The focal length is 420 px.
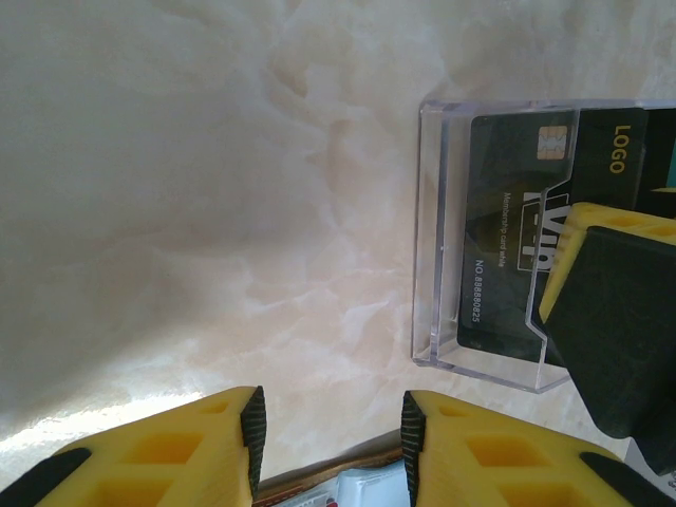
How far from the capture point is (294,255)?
127 mm

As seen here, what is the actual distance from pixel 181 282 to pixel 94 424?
4.0cm

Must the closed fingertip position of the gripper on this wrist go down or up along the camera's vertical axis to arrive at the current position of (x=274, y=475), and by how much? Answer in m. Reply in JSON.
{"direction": "down", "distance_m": 0.041}

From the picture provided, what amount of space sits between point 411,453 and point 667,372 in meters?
0.06

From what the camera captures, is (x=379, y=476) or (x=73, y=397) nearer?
(x=73, y=397)

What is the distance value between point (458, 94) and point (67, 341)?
0.15m

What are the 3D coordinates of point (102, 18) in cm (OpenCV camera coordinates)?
(-4.7, -4.9, 8.4)

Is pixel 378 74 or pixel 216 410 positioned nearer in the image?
pixel 216 410

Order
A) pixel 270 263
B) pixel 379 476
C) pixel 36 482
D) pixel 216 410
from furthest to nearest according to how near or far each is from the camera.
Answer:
pixel 379 476 → pixel 270 263 → pixel 216 410 → pixel 36 482

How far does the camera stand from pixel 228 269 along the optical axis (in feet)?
0.38

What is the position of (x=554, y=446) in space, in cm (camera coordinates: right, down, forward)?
(3.5, 3.0, 6.5)

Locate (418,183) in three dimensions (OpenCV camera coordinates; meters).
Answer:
(0.033, -0.027, 0.155)

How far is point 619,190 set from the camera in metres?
0.14

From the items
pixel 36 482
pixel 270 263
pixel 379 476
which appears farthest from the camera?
pixel 379 476

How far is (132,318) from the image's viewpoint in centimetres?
10.1

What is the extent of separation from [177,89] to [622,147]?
0.13 metres

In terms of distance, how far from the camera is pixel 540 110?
14.3cm

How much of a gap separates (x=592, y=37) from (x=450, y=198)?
134 mm

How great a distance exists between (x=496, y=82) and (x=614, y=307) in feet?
0.36

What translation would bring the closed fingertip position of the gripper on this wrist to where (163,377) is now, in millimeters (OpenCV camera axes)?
(-45, -2, 16)

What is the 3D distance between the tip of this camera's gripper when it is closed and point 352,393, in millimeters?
67

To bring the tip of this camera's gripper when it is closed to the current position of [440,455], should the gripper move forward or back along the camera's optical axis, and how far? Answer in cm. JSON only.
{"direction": "back", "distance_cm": 2.8}

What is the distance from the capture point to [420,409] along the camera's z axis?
0.258 ft

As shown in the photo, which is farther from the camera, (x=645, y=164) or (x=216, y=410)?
(x=645, y=164)

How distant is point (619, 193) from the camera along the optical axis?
13.5 centimetres

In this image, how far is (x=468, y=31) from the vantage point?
0.503 ft

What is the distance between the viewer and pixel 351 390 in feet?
0.52
